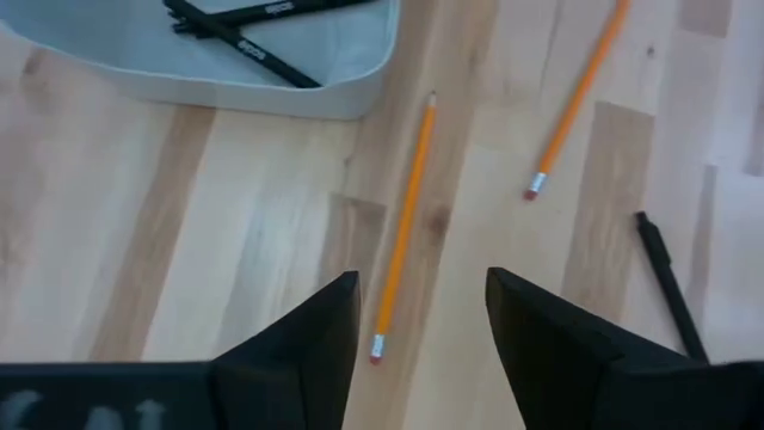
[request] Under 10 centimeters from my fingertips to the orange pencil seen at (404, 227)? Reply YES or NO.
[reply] NO
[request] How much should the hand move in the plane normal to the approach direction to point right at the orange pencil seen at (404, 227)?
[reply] 0.2 centimeters right, then 4.0 centimeters down
